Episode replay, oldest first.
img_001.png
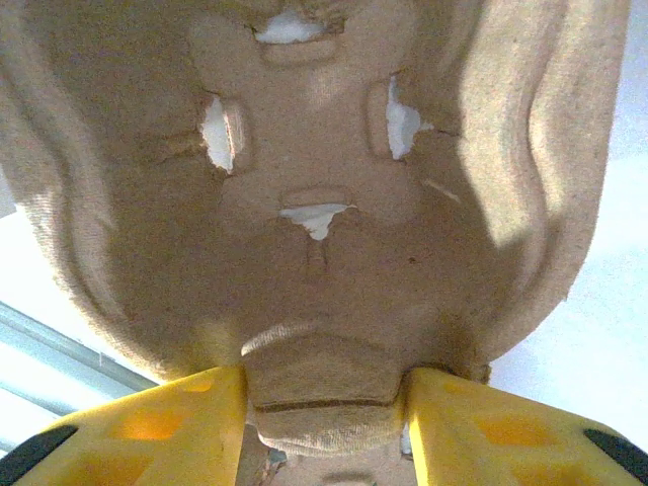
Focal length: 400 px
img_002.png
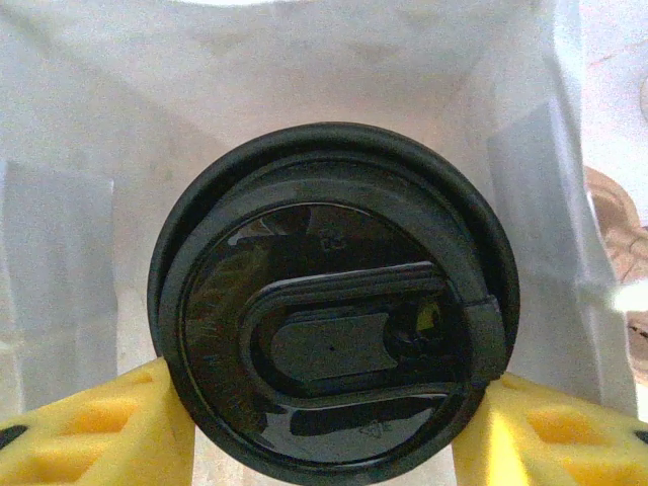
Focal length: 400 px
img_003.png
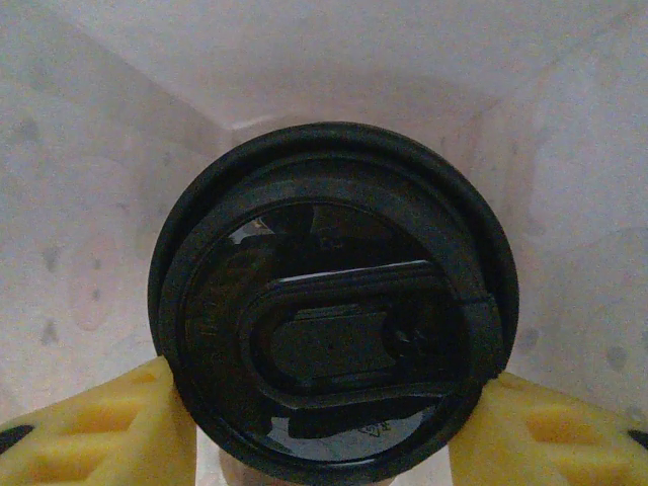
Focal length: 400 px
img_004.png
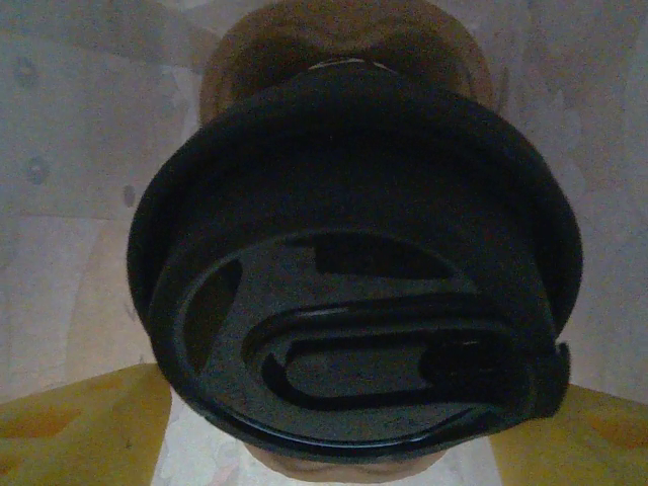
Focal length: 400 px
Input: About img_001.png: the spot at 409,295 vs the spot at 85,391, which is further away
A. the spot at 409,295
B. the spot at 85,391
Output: B
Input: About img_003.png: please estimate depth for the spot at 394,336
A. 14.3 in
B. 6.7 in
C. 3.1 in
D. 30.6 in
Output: C
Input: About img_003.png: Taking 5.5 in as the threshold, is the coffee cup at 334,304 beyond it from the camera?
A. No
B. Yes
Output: A
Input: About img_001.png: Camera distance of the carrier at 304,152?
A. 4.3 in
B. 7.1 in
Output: A
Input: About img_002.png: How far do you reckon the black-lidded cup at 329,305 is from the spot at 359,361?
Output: 0.5 in
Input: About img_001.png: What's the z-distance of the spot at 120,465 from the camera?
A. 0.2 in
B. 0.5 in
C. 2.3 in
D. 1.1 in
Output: C
